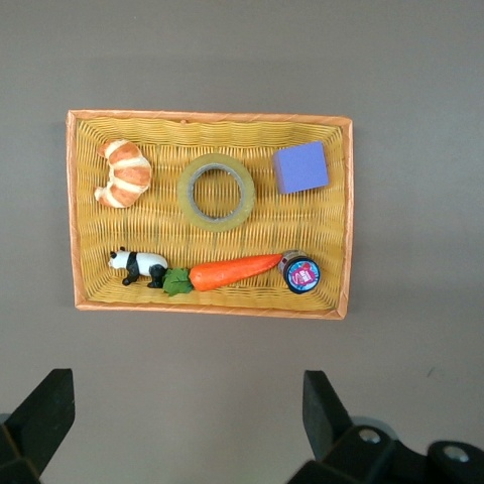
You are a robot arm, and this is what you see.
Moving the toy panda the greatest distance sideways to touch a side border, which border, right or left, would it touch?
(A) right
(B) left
A
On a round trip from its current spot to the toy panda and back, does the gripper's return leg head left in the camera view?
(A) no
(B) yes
A
